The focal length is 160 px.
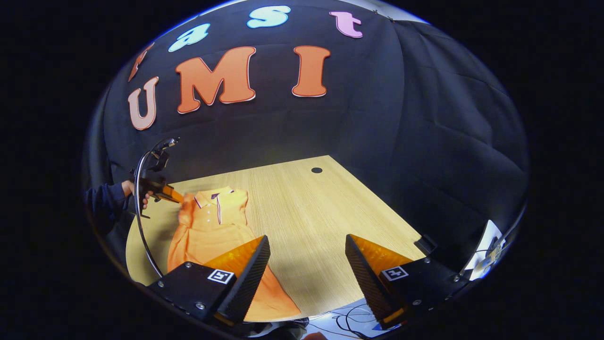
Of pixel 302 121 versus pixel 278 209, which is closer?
pixel 278 209

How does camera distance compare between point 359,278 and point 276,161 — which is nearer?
point 359,278

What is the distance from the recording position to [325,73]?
520 mm

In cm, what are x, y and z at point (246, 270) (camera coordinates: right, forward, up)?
(-3.9, 7.8, -7.4)

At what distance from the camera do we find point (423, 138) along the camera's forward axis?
445mm

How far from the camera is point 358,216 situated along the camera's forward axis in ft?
1.371

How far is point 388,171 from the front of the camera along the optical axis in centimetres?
66.6

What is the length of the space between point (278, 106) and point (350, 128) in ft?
1.312

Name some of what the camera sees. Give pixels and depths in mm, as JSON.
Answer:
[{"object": "bare wooden table", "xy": [320, 212], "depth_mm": 444}]

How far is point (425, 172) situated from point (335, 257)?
0.513 metres

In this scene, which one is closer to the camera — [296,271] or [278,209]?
[296,271]

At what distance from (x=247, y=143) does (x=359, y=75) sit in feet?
2.144

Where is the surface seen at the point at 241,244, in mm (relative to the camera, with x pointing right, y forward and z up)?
(-158, 329, -205)

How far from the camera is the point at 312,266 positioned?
28.3cm

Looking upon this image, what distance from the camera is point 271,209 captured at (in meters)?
0.463

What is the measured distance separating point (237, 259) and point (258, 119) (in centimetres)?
61.8

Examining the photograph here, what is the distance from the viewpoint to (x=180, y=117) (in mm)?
449

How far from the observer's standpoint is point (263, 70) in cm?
44.9
